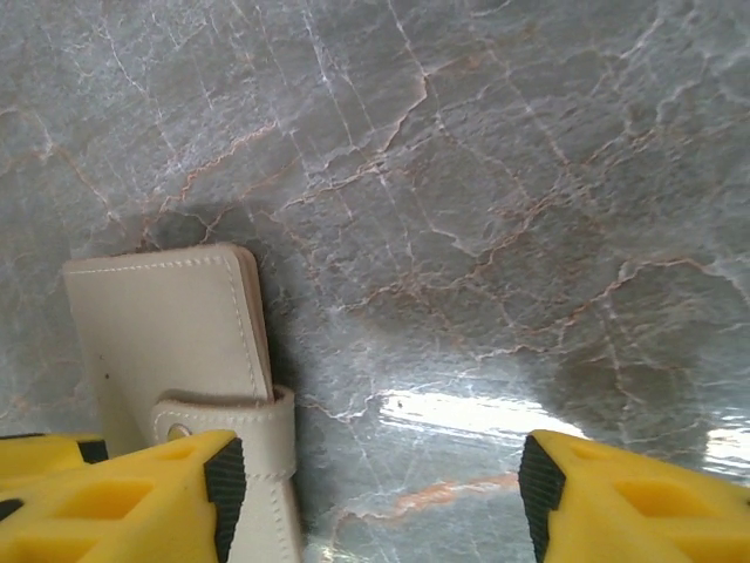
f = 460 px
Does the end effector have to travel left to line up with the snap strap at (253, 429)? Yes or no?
yes
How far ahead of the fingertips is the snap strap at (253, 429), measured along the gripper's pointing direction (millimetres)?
21
